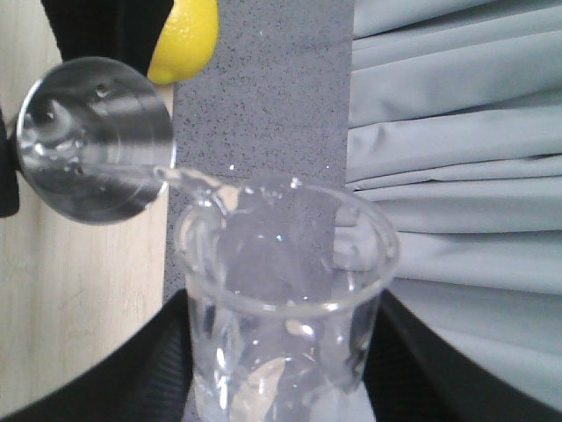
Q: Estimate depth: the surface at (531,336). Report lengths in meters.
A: Estimated at 0.475 m.
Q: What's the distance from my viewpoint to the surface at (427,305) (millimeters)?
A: Roughly 548 mm from the viewpoint.
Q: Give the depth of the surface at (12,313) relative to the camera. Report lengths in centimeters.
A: Around 26.3 cm.
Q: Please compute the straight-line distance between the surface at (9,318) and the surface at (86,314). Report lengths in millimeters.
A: Around 49 mm.
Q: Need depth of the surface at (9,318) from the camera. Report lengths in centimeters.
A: It's 26.2 cm away.
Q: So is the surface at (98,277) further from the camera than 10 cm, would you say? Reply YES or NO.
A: YES
